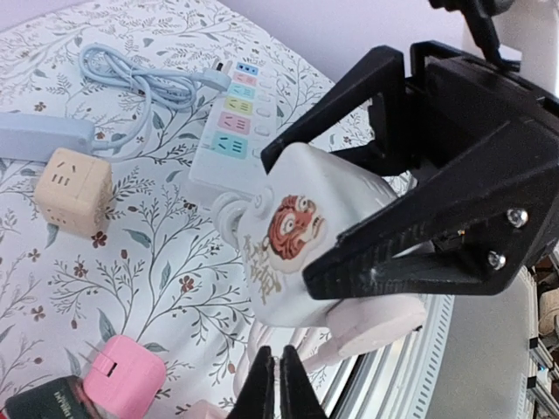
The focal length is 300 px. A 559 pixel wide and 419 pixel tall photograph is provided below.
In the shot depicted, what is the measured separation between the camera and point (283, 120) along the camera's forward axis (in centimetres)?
45.5

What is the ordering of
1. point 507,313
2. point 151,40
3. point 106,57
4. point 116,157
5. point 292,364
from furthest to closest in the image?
point 507,313 > point 151,40 > point 106,57 > point 116,157 > point 292,364

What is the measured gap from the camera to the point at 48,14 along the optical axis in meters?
0.348

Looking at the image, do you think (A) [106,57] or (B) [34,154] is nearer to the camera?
(B) [34,154]

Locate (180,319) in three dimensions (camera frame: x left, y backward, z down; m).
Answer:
(0.089, -0.251, 0.105)

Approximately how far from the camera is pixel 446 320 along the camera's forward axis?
0.400 meters

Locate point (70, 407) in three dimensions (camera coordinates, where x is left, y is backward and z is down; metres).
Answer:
(0.136, -0.132, 0.133)

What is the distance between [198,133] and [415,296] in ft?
1.100

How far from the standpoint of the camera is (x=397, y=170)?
0.149 metres

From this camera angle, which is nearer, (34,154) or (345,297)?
(345,297)

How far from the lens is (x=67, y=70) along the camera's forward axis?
1.042 ft

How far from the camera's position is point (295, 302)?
0.093m

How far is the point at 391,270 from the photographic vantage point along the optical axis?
85 millimetres

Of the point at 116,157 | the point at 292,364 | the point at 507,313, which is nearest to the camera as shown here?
the point at 292,364

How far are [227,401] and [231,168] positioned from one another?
0.696 feet

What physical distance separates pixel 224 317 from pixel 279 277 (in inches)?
7.80

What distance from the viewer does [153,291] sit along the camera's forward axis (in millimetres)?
252

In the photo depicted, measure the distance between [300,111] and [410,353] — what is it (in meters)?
0.411

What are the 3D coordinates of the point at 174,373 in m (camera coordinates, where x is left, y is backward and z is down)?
(0.090, -0.223, 0.148)

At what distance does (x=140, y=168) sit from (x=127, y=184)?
0.085ft

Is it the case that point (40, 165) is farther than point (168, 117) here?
No

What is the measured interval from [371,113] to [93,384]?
10.65 inches

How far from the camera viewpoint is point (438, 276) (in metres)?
0.086
